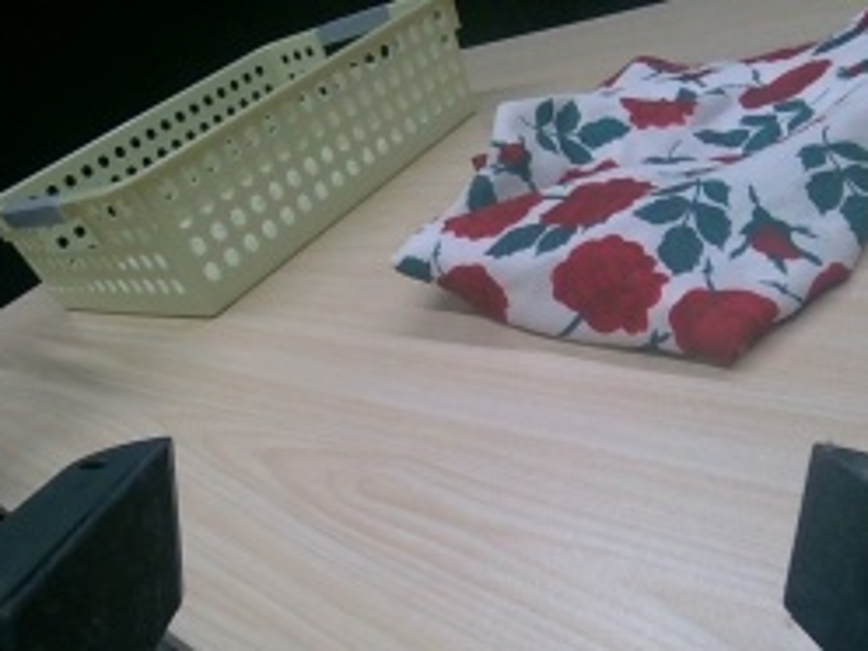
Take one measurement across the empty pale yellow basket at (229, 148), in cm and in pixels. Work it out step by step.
Actual span ≈ 31.8 cm
Opposite edges: (49, 285), (461, 53)
Apparent span = √((461 - 49)² + (285 - 53)²) = 473 px
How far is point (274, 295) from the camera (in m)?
0.409
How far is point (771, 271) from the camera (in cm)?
22.9
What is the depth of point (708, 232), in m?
0.243
